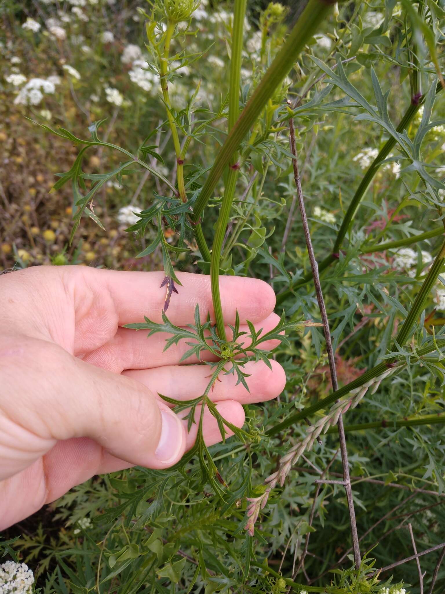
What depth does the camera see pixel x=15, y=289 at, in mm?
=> ~268 mm
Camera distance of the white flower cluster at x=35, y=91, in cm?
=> ~55.7 cm
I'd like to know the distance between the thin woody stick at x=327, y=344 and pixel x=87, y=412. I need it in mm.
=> ~116 mm
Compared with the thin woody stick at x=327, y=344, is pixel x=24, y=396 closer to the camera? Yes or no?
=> yes
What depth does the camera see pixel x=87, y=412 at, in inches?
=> ~9.1 in
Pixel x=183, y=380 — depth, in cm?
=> ~31.4 cm
